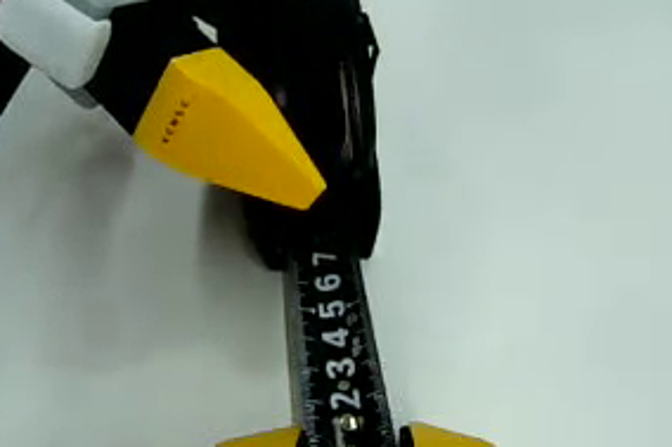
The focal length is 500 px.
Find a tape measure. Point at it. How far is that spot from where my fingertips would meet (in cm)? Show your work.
Where the fingertips would meet: at (368, 406), depth: about 12.5 cm
Tape measure: at (334, 355), depth: about 12.7 cm
Forward = object depth - fingertip depth = 12.7 - 12.5 = 0.2 cm
Right of the fingertips: about -0.9 cm
Down from the fingertips: about -1.5 cm
Total distance = sqrt(forward^2 + right^2 + down^2) = sqrt(0.2^2 + (-0.9)^2 + (-1.5)^2) = 1.8 cm
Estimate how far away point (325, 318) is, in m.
0.138
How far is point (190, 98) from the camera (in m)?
0.118
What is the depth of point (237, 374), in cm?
14.5
